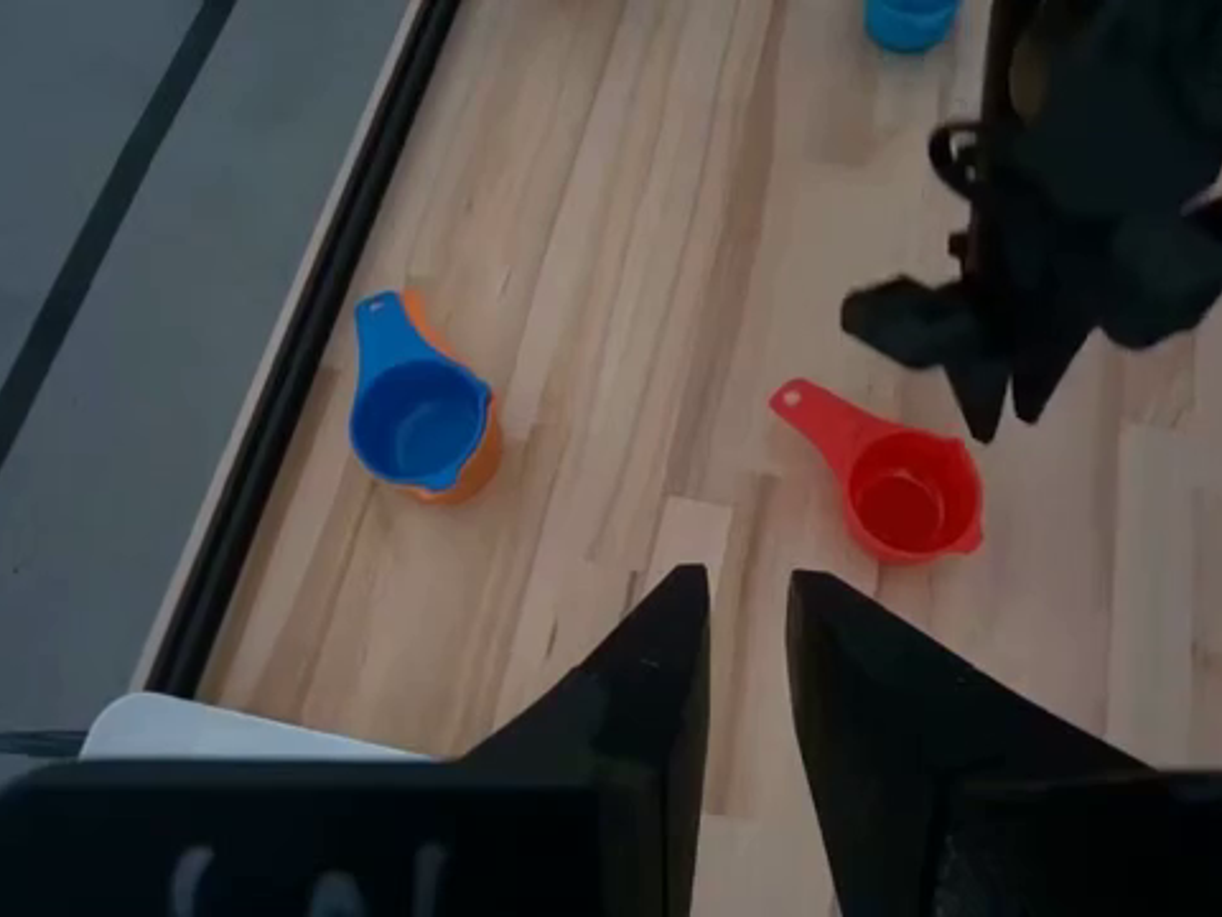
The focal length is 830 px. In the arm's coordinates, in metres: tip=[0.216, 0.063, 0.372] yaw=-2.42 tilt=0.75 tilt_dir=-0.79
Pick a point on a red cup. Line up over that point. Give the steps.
Red cup: pixel (902, 469)
Spot straight below the gripper: (746, 763)
Error right in the picture ~ 0.100 m
Error up in the picture ~ 0.167 m
Picture right, in the arm's axes = (cos(yaw), sin(yaw)) = (cos(-2.42), sin(-2.42)) = (-0.751, -0.661)
Picture up, in the arm's axes = (-sin(yaw), cos(yaw)) = (0.661, -0.751)
Move = error right * picture right + error up * picture up = 0.100 * (-0.751, -0.661) + 0.167 * (0.661, -0.751) = (0.035, -0.192) m
New position = tip + move = (0.216, 0.063) + (0.035, -0.192) = (0.251, -0.129) m
Length of the move = sqrt(0.035**2 + (-0.192)**2) = 0.195 m
Lined up before the move (within 0.02 m)? 0.195 >= 0.02, so no
